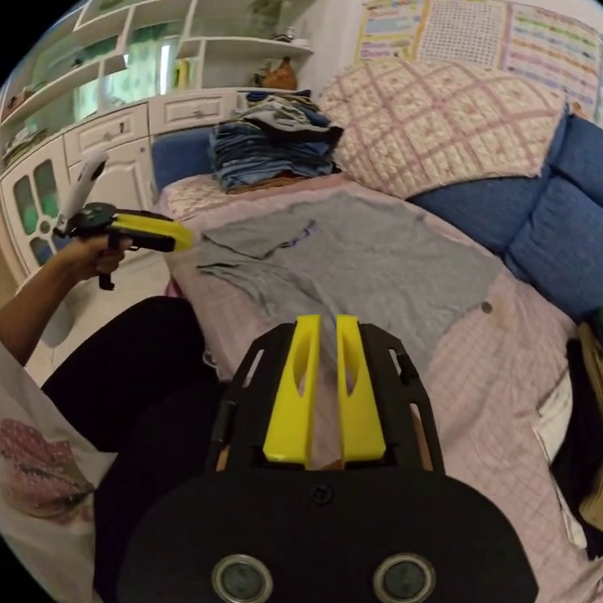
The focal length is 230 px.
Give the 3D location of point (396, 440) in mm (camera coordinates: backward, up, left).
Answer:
(-56, -41, -27)

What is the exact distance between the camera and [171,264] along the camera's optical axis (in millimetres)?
458

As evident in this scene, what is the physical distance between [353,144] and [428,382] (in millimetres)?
835

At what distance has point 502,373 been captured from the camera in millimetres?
252

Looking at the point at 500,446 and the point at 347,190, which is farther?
the point at 347,190

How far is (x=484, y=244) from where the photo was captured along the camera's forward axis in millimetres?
506

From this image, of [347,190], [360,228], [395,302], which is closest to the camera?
[395,302]

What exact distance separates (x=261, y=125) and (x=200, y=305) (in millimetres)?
636

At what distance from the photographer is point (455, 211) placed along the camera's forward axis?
0.53 m

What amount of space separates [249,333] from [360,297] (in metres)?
0.18

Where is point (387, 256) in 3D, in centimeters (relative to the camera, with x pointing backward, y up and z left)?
(-44.2, 9.5, -17.3)

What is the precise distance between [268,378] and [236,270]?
13.47 inches

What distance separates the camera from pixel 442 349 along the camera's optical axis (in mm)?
286

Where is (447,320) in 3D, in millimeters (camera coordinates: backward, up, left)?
(-320, -28, -235)

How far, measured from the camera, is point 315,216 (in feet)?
1.87

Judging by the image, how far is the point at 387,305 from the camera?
1.106 feet

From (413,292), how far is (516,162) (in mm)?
497

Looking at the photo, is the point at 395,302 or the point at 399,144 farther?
the point at 399,144

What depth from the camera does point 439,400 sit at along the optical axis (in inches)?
9.18

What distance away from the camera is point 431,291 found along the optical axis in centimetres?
37.1

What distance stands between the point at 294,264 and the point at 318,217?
0.22 meters

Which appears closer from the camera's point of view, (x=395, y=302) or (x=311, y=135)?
(x=395, y=302)

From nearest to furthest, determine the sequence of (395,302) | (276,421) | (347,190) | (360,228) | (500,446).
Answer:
(276,421) → (500,446) → (395,302) → (360,228) → (347,190)
